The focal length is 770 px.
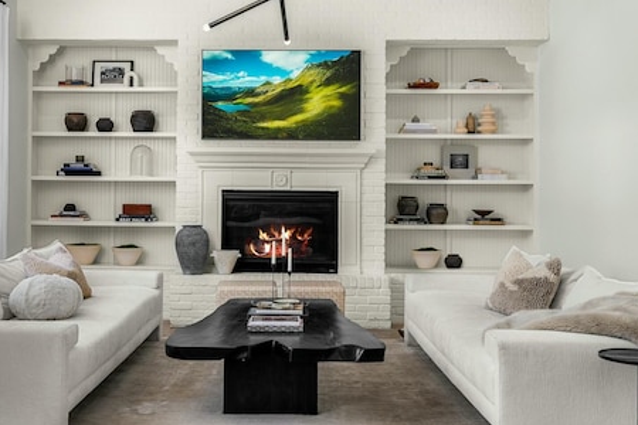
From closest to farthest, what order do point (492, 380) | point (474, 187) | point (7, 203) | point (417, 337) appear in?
point (492, 380)
point (417, 337)
point (7, 203)
point (474, 187)

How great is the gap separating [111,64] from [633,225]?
4.66 m

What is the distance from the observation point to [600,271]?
5.69m

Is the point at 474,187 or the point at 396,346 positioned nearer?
the point at 396,346

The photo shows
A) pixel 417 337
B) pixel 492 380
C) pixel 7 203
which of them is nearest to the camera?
pixel 492 380

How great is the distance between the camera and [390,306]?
6.81 metres

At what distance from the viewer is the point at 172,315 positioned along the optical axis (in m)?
6.55

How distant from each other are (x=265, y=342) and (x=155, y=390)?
93cm

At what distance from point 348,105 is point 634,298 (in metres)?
3.58

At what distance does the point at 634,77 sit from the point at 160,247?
14.2ft

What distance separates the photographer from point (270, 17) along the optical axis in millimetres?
6681

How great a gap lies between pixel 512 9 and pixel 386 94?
4.29 feet

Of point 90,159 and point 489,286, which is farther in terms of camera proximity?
point 90,159

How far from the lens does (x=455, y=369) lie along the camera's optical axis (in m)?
4.07

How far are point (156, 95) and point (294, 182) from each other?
5.33 ft

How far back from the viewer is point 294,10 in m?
6.69

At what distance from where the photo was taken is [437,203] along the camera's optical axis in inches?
291

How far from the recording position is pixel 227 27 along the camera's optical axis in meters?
6.70

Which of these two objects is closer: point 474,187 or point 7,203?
point 7,203

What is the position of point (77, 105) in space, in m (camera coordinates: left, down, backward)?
(2.31, -1.02, -7.18)

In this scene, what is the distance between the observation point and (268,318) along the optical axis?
4189 mm

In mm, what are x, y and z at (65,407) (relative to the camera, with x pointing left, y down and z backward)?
(1096, 844, -3305)

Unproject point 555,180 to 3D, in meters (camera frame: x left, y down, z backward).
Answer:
(-1.99, -0.27, -6.64)
